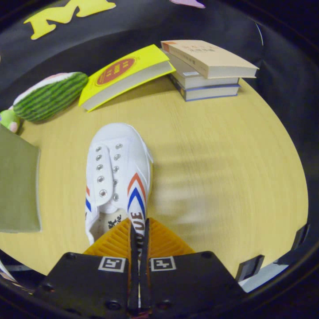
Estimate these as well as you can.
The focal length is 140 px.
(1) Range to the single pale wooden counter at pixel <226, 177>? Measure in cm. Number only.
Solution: 23.8
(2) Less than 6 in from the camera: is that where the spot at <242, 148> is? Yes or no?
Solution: No
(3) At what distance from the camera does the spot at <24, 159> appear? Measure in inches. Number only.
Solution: 9.3
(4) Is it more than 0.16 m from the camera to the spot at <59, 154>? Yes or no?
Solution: Yes
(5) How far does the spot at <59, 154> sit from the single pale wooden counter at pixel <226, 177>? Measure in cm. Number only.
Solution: 37.1
